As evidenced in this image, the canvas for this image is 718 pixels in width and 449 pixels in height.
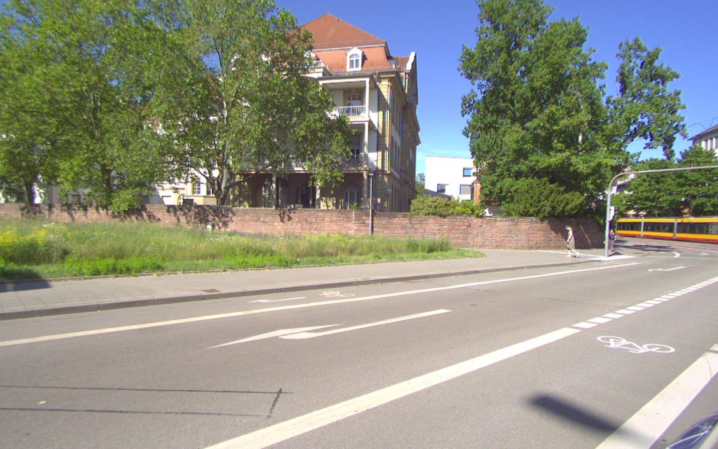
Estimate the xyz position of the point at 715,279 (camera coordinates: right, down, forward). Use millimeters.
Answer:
(11776, 1747, 15459)

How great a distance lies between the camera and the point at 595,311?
28.7ft

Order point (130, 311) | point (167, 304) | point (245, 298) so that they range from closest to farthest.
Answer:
point (130, 311) → point (167, 304) → point (245, 298)

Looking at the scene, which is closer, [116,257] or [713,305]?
[713,305]

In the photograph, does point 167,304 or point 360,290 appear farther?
point 360,290

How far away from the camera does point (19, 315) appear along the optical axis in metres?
6.83

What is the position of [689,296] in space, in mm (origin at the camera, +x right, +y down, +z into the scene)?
(7861, 1674, 11088)

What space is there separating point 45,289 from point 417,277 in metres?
9.93

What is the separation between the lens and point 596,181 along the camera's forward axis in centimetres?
3387

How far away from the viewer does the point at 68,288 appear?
8.70m

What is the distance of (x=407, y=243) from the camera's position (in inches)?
842

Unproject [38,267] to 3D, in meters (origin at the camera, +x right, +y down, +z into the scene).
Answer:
(-7.65, 0.98, 9.94)

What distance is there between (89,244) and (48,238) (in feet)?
3.34

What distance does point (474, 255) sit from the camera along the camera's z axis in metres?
21.8

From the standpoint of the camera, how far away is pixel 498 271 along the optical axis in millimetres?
16809

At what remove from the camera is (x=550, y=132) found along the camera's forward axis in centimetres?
3454

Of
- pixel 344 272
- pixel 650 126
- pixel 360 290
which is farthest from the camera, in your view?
pixel 650 126

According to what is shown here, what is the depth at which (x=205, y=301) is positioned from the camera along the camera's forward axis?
873 cm

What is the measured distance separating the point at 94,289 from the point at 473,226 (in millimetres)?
26109

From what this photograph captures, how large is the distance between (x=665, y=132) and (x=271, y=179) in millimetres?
31472

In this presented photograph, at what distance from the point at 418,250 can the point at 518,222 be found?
13940 millimetres

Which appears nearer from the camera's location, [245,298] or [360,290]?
[245,298]

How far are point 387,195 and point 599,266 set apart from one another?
24.0 m
